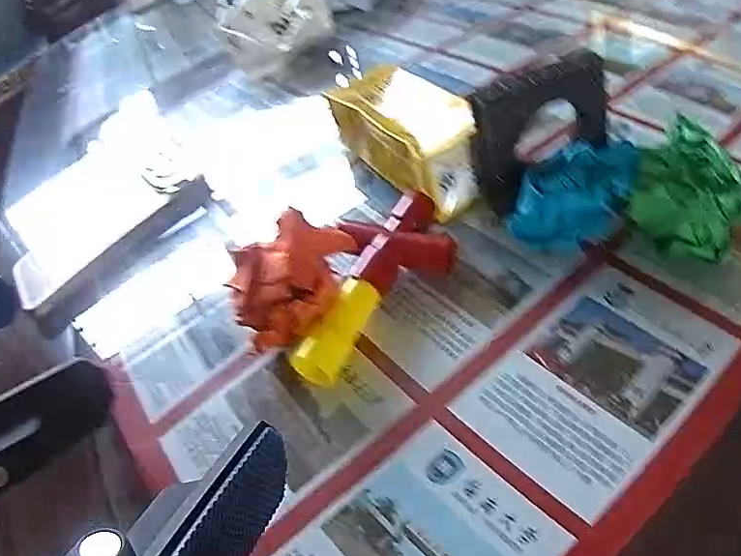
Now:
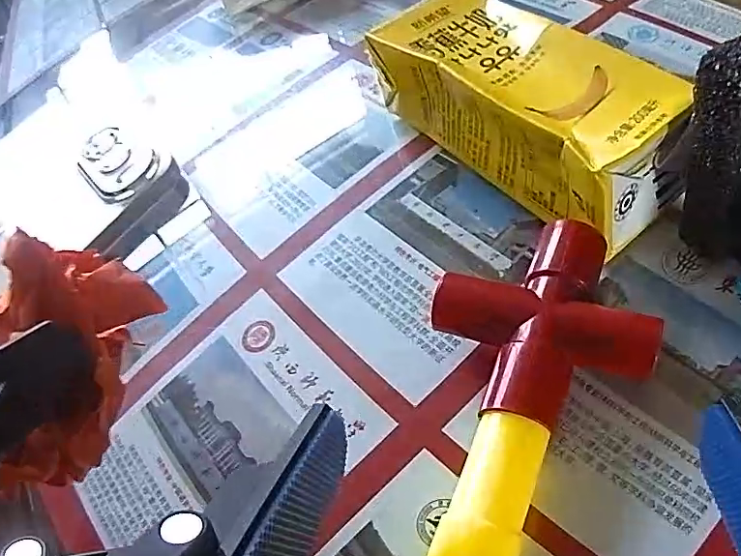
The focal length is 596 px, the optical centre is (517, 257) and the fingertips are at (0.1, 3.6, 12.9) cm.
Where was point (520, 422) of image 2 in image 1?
[361, 284]
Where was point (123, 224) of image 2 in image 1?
[169, 209]
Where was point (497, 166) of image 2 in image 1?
[388, 169]
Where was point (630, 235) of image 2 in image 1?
[459, 206]
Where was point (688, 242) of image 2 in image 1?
[493, 210]
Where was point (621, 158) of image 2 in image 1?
[438, 153]
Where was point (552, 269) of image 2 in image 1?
[399, 216]
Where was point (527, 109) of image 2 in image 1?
[395, 130]
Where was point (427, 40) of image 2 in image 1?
[358, 96]
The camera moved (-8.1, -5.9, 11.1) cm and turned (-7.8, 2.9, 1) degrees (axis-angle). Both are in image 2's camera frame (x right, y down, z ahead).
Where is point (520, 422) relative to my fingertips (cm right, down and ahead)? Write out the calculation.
In image 1: (361, 284)
Lens distortion: small
Corrected for the turn = (361, 284) rotated by (7.8, -2.9, -1) degrees = (328, 206)
Parallax in y = 206 − 422 = -216 px
Pixels from centre = 206 − 257 = -51 px
Depth = (focal length × move down − pixels from centre × move ahead) / parallax = (596 × (-5.9) − (-51) × 11.1) / (-216) = (-3516.4 − (-566.1)) / (-216) = -2950.3 / (-216) = 13.7 cm
Right of the camera = (x − centre x) × depth / focal length = (520 − 517) × 13.7 / 596 = 0.1 cm
Down from the camera = (y − centre y) × depth / focal length = (422 − 257) × 13.7 / 596 = 3.8 cm
From the fingertips = (right, down, depth) − fingertips = (0.1, 3.8, 13.7) − (0.1, 3.6, 12.9) = (0.0, 0.2, 0.8) cm
Would the fingertips close on that exact spot? maybe
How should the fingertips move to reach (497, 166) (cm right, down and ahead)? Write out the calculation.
In image 1: (388, 169)
Lens distortion: small
Corrected for the turn = (388, 169) rotated by (7.8, -2.9, -1) degrees = (349, 85)
Parallax in x = 349 − 497 = -148 px
Pixels from centre = 349 − 517 = -168 px
Depth = (focal length × move right − pixels from centre × move ahead) / parallax = (596 × (-8.1) − (-168) × 11.1) / (-148) = (-4827.6 − (-1864.8)) / (-148) = -2962.8 / (-148) = 20.0 cm
Right of the camera = (x − centre x) × depth / focal length = (497 − 517) × 20.0 / 596 = -0.7 cm
Down from the camera = (y − centre y) × depth / focal length = (166 − 257) × 20.0 / 596 = -3.1 cm
From the fingertips = (right, down, depth) − fingertips = (-0.7, -3.1, 20.0) − (0.1, 3.6, 12.9) = (-0.8, -6.7, 7.1) cm
Would the fingertips close on that exact spot? no
